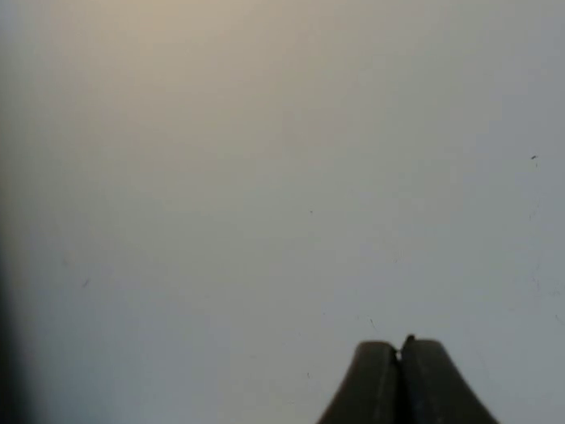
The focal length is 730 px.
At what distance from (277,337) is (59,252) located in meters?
0.358

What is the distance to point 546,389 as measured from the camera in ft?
2.153

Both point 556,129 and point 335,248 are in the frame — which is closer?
point 556,129

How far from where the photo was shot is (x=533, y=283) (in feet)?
2.090

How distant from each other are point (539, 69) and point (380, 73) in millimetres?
150

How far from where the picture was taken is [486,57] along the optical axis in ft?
1.989

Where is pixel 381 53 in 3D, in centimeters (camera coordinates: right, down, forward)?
(9.0, -14.5, 66.5)

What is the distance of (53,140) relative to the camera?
38.38 inches

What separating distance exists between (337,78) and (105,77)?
31.9 centimetres

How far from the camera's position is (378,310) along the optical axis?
746 millimetres

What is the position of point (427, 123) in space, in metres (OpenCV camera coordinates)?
(0.132, -0.081, 0.655)

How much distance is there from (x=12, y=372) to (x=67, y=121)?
0.443m

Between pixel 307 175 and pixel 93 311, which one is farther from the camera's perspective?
pixel 93 311

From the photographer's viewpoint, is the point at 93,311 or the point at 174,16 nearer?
the point at 174,16

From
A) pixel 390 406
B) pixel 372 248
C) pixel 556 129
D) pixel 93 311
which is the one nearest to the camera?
pixel 390 406

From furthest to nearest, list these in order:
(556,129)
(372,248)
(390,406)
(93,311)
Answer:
(93,311)
(372,248)
(556,129)
(390,406)

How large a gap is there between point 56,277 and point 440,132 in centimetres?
62.3

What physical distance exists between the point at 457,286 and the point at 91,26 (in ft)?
1.692

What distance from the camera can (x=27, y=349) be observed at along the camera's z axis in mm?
1136

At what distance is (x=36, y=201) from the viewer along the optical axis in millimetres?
1028

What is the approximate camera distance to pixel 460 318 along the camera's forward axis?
0.692m

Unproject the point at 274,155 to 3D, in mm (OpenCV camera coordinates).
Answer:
(-8, -59, 771)

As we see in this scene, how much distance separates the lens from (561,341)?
0.636 metres
